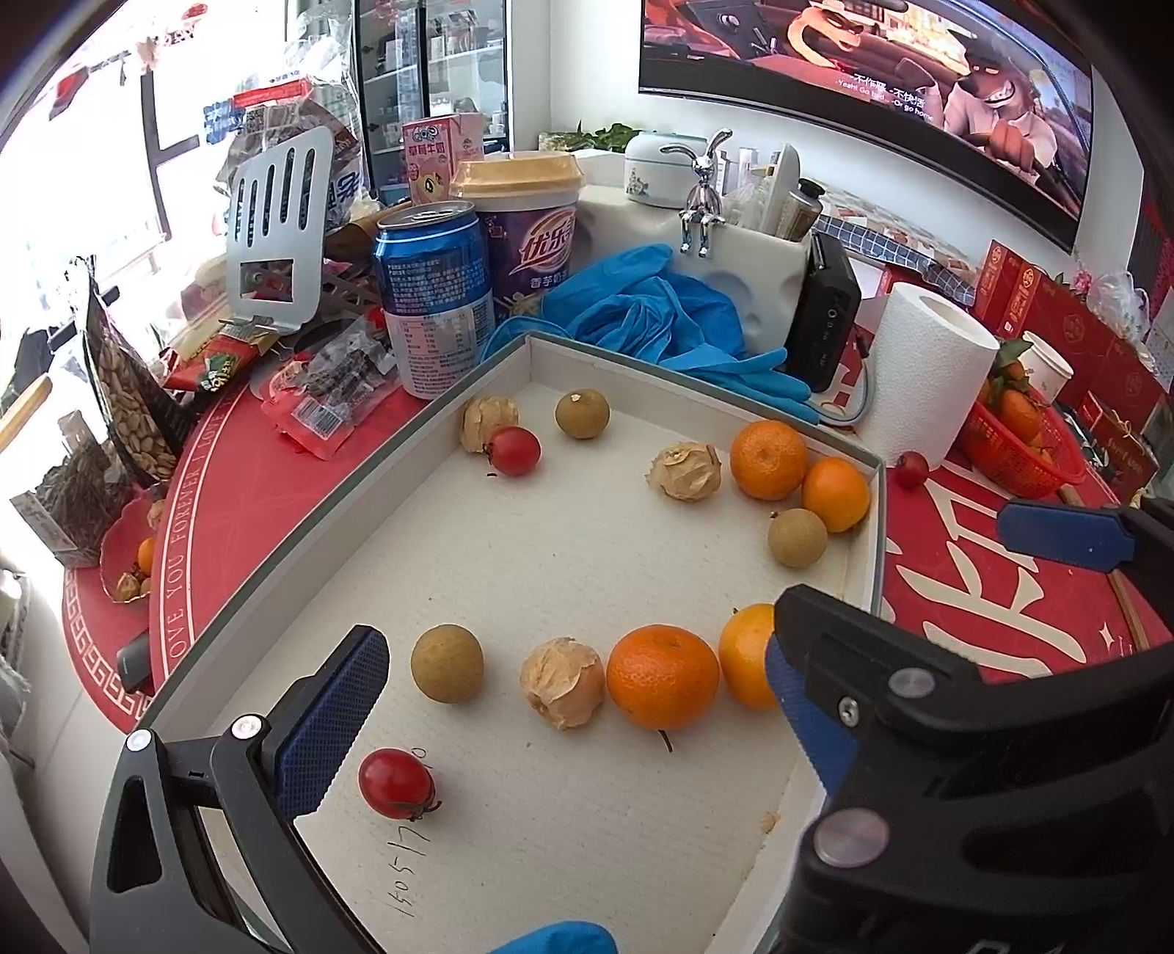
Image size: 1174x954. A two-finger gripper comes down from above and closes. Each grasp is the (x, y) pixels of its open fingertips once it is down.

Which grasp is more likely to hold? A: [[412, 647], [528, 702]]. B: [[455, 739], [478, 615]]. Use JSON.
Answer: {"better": "B", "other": "blocked"}

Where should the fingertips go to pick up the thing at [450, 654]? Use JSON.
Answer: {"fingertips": [[442, 730], [464, 619]]}

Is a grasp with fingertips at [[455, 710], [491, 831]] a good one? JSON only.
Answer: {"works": false, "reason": "misses"}

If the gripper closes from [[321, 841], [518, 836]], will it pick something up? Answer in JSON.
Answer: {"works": false, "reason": "slips"}

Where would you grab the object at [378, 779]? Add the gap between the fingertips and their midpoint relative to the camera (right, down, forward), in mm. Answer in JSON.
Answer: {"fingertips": [[392, 848], [420, 727]], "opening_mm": 45, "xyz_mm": [-55, 92, 116]}

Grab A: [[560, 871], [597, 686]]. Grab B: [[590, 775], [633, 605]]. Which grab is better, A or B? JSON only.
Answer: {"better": "B", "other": "finger_hits_object"}

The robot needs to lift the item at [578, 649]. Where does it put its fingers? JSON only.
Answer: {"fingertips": [[607, 619], [624, 770]]}

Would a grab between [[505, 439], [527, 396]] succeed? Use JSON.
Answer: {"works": false, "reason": "misses"}

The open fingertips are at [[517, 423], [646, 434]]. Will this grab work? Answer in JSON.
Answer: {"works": false, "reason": "blocked"}

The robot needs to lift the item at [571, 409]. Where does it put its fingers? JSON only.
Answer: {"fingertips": [[542, 398], [627, 465]]}

